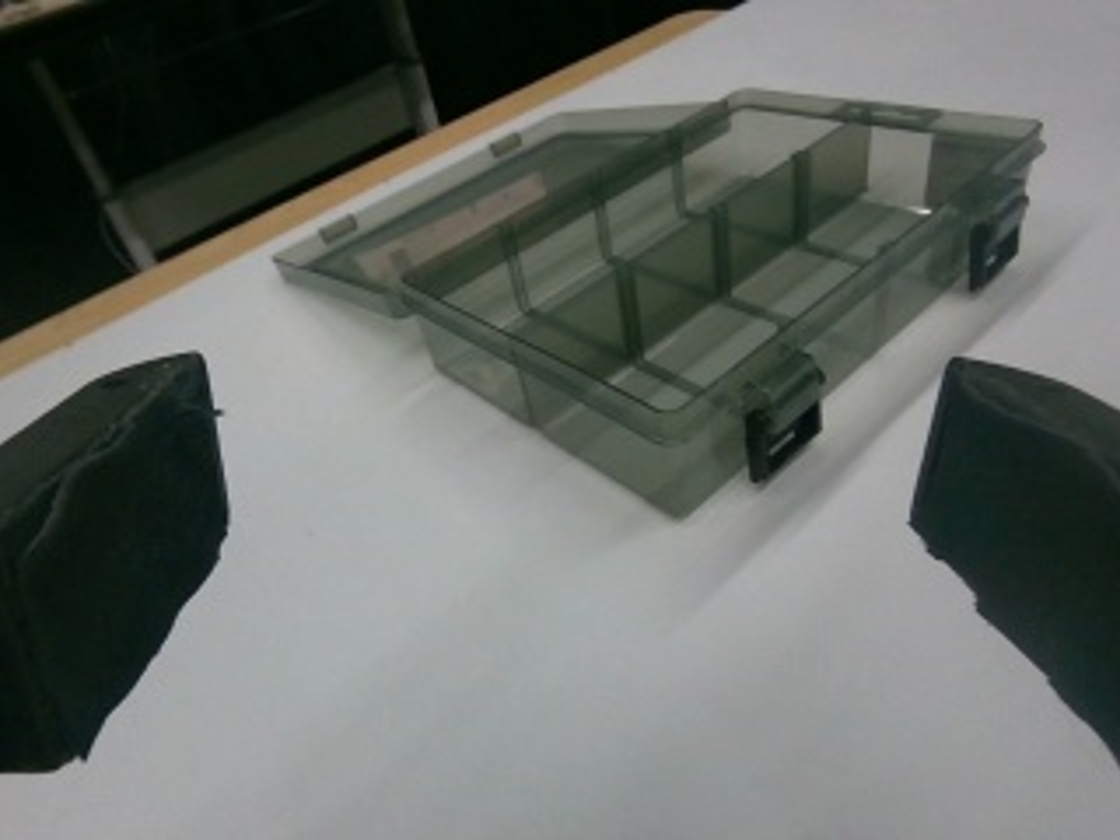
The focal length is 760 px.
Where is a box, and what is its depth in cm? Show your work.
Position in the image: (729, 299)
Edges: (470, 388), (1020, 119)
Size in the image = sqrt((1020 - 470)^2 + (388 - 119)^2) = 612 px
Real size: about 21.9 cm
Depth = focal length * real size / size in the image = 760 * 21.9 / 612 = 27.2 cm
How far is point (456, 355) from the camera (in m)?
0.274
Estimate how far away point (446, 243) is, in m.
0.377
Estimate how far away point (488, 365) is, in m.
0.258
